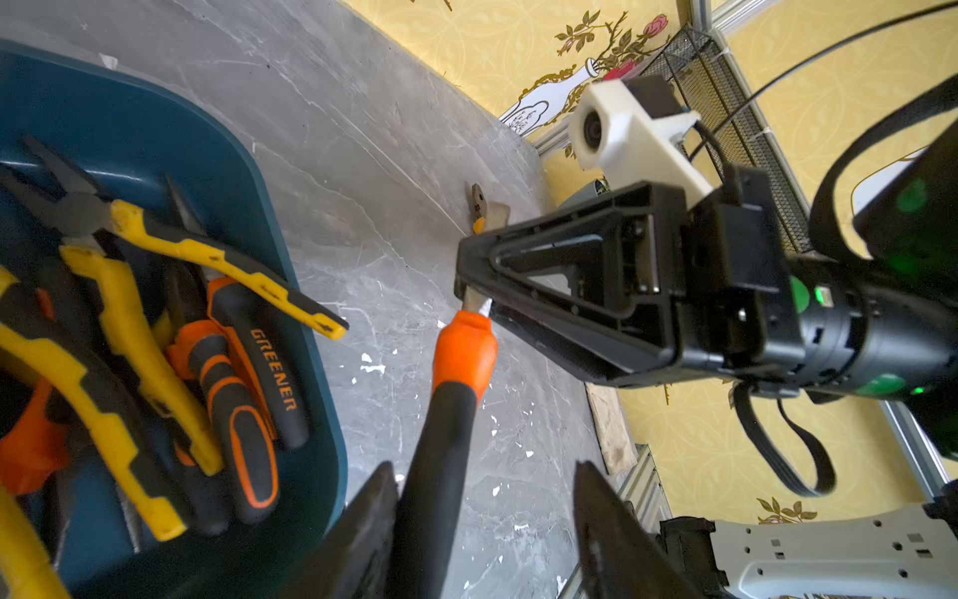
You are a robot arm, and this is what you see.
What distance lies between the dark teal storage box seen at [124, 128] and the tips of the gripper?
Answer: 24.6 cm
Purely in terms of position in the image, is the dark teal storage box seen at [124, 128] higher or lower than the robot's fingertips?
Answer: higher
